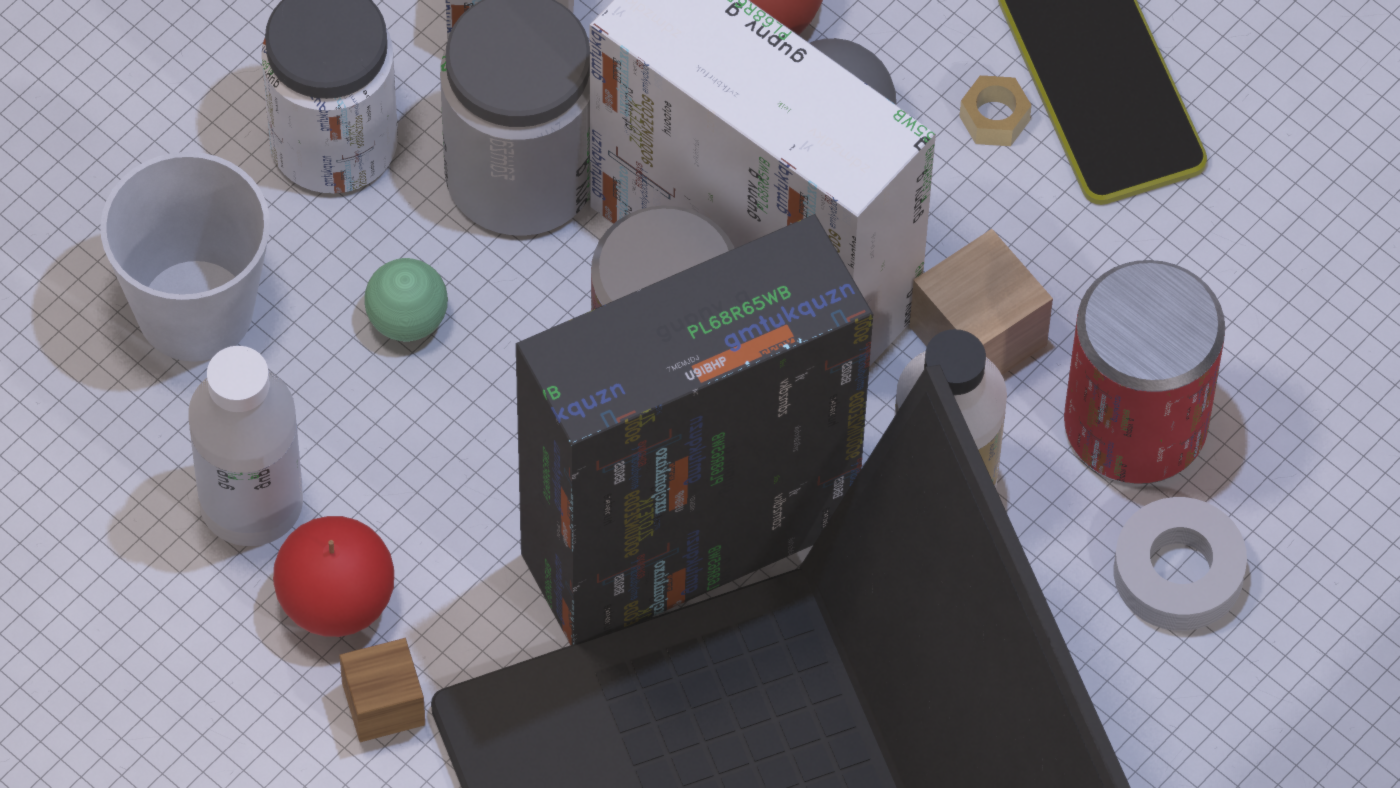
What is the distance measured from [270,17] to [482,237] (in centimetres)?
16.7

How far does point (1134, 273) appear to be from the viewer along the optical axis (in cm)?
325.1

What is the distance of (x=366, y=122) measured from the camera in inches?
131.25

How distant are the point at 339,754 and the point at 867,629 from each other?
0.270 m

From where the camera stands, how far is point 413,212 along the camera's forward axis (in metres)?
3.388

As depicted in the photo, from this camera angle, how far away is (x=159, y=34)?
3436 mm

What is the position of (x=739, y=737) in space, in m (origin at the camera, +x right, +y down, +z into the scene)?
(0.020, 0.171, 3.237)

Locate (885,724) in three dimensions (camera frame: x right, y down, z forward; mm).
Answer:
(92, 164, 3226)

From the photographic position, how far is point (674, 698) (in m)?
3.246

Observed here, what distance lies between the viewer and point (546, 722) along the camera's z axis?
324.0cm

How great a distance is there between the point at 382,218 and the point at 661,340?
331 millimetres

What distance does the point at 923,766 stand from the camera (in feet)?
10.489

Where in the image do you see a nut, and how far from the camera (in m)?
[1000,94], 3.415 m

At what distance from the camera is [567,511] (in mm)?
3143

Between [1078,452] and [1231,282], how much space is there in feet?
0.435

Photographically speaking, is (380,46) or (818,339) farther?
(380,46)
